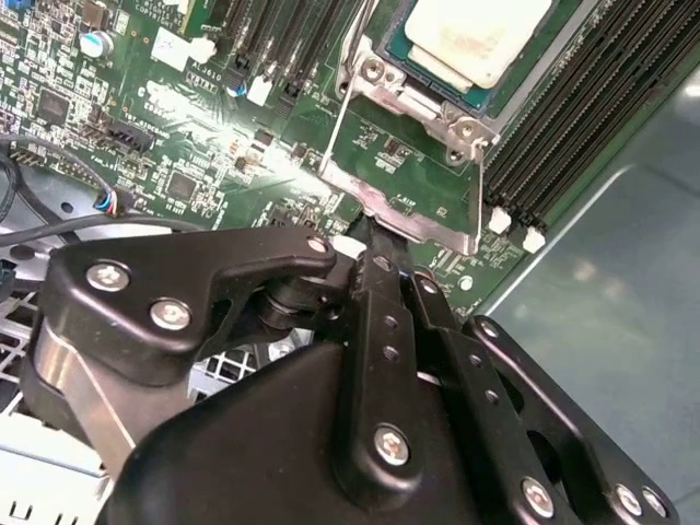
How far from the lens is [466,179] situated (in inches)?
7.80

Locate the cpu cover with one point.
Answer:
[450,237]

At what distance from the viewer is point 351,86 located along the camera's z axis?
6.67 inches

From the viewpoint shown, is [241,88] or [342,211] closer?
[241,88]

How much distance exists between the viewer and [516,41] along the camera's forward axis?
0.529 ft

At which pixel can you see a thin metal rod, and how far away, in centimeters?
(339, 121), 17.5 centimeters

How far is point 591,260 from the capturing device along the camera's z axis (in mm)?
183

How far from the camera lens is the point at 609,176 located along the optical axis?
19.3 centimetres

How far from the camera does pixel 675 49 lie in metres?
0.169

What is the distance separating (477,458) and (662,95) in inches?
7.23

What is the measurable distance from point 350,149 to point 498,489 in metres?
0.151

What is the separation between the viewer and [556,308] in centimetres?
18.9

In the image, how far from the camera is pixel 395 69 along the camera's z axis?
0.559 feet

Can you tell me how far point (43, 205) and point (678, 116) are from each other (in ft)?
0.912

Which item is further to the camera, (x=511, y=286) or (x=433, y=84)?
(x=511, y=286)

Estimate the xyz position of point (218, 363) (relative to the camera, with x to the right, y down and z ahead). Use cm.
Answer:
(-7.1, 5.6, 23.7)

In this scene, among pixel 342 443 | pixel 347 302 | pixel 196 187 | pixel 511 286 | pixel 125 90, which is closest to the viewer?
pixel 342 443

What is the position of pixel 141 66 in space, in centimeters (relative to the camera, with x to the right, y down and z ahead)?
(-8.2, -7.7, 17.1)

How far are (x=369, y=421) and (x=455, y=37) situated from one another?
0.485 feet
